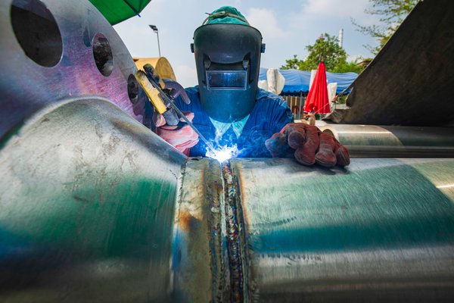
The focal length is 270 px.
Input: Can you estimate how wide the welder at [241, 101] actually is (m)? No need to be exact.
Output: 0.41 metres
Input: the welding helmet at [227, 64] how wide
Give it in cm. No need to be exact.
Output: 19 centimetres
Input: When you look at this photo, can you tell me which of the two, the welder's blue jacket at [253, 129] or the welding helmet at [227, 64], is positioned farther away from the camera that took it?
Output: the welder's blue jacket
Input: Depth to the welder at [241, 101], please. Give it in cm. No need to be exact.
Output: 91 centimetres
